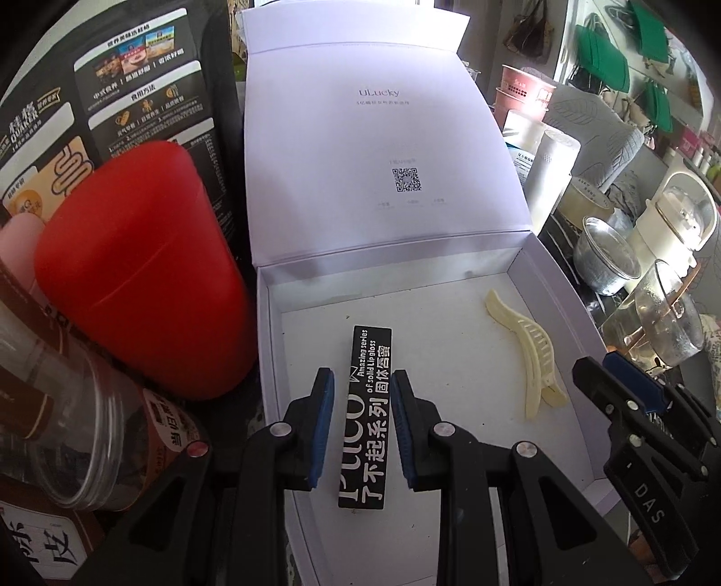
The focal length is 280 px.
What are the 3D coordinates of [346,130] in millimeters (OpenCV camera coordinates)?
(-9, -129, 175)

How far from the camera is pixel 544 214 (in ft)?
0.794

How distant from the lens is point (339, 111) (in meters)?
0.175

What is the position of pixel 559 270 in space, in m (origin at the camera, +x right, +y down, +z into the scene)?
(0.158, -0.027, 0.175)

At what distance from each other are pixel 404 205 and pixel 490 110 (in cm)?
15.3

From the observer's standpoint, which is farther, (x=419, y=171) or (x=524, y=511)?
(x=419, y=171)

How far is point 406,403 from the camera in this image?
92 mm

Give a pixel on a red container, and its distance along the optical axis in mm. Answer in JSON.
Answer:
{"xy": [134, 271], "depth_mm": 78}

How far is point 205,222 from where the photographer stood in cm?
11.2

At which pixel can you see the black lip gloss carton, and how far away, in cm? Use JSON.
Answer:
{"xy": [366, 406], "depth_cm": 15.5}

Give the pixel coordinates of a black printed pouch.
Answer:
[134,90]

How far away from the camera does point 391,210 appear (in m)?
0.178

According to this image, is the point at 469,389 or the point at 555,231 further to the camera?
the point at 555,231

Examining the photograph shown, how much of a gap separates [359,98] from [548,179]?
0.193 metres

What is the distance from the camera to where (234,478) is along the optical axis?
62 mm

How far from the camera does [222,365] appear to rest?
5.93 inches

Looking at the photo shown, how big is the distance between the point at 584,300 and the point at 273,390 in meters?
0.313

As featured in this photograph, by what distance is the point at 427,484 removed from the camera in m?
0.064

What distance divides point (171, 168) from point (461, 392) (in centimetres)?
21.2

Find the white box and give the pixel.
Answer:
(270, 343)

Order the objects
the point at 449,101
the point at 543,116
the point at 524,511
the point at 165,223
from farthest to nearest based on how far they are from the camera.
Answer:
the point at 543,116, the point at 449,101, the point at 165,223, the point at 524,511
